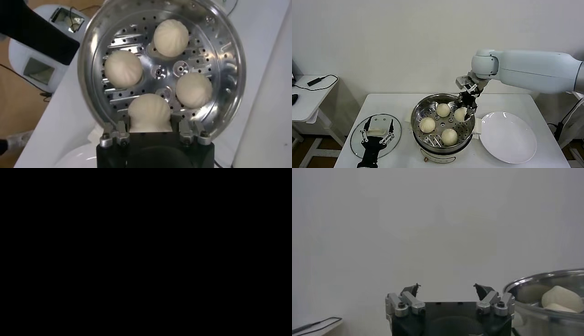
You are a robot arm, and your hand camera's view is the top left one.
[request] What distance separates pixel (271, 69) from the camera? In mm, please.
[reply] Approximately 515 mm
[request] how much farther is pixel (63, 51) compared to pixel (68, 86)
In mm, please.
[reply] Approximately 448 mm
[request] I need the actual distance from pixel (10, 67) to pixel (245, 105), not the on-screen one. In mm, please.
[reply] Approximately 1572 mm
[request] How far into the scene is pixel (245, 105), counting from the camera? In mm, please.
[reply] Approximately 498 mm
